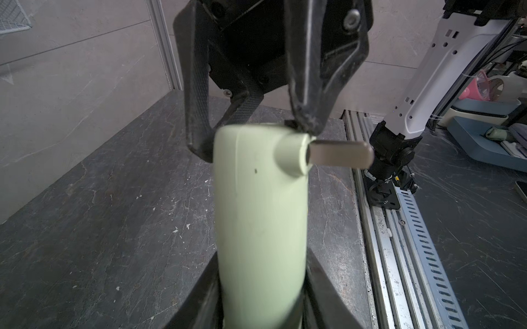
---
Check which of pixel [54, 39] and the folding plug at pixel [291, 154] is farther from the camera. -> Pixel [54, 39] sits farther back.
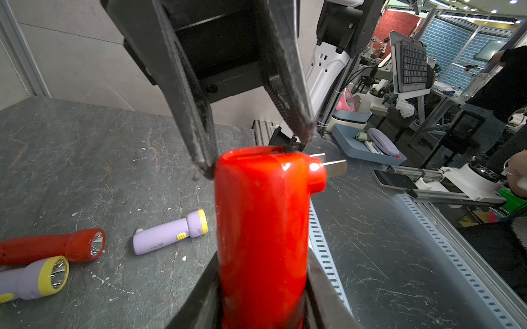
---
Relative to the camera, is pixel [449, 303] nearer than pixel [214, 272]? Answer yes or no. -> No.
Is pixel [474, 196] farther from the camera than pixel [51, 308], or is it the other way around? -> Pixel [474, 196] is further.
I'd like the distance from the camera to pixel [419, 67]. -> Around 66.7 cm.
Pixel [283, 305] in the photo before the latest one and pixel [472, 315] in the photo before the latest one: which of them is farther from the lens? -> Pixel [472, 315] in the photo before the latest one, it's more distant.
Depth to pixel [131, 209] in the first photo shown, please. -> Its depth is about 39.8 cm.
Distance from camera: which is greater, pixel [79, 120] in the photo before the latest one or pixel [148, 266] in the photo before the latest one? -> Pixel [79, 120] in the photo before the latest one is the farther one.
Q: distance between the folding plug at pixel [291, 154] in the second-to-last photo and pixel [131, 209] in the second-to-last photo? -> Just about 46.2 cm.
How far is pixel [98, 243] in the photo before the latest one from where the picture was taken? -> It's 34.9 cm away.
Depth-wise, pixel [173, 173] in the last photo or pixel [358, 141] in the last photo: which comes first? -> Should be pixel [173, 173] in the last photo.
